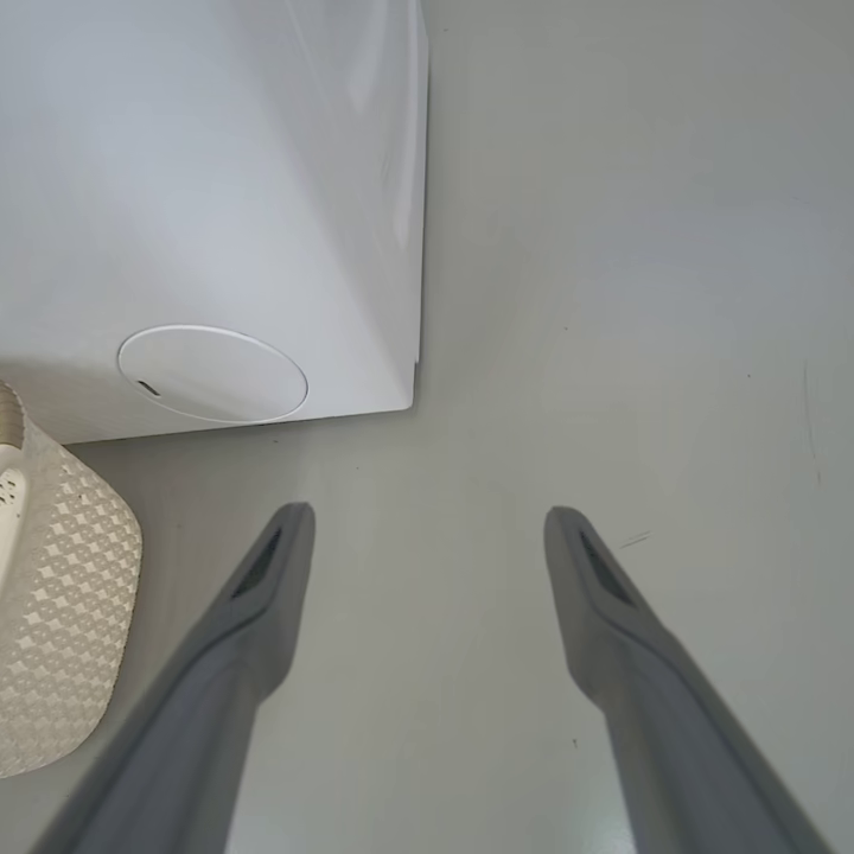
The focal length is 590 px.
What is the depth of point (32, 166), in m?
0.212
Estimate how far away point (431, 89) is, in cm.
56.1
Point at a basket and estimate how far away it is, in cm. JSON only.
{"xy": [43, 555], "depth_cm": 29.9}
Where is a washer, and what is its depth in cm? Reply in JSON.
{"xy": [125, 177], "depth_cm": 21.5}
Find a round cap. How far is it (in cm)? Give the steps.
Position in the image: (211, 373)
Edge pixels: (118, 352), (307, 397)
Apparent size = sqrt((307 - 118)**2 + (397 - 352)**2) = 194 px
Actual size ~ 10.6 cm
Depth = focal length * actual size / apparent size = 590 * 10.6 / 194 = 32.2 cm
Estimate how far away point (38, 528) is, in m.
0.297
